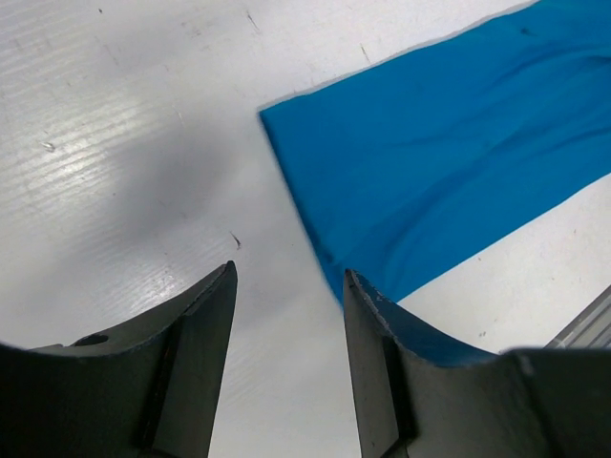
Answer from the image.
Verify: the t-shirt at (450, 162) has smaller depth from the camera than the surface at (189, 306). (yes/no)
No
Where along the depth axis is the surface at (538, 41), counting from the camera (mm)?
About 334 mm
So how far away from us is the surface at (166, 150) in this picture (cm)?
About 23.3 cm
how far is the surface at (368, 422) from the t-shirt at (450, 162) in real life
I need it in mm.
About 263 mm
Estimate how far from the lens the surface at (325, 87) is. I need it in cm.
About 26.8 cm
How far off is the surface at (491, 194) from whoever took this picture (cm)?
About 34.0 cm
